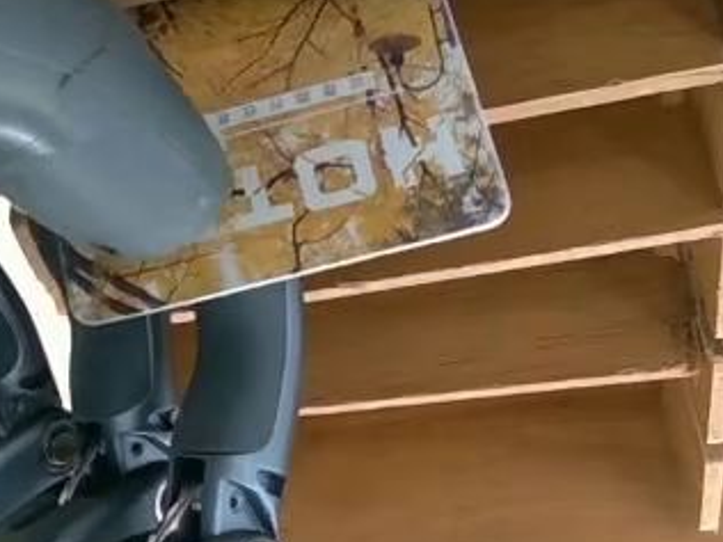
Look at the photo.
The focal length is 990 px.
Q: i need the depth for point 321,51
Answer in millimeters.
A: 122 millimeters
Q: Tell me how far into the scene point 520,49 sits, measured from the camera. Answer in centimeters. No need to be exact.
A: 13 centimeters
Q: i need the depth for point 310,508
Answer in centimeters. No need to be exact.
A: 21 centimeters
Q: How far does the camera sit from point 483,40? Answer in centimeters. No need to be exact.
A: 13 centimeters
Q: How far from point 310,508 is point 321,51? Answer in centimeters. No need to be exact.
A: 11 centimeters
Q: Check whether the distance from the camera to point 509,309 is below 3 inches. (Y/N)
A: N
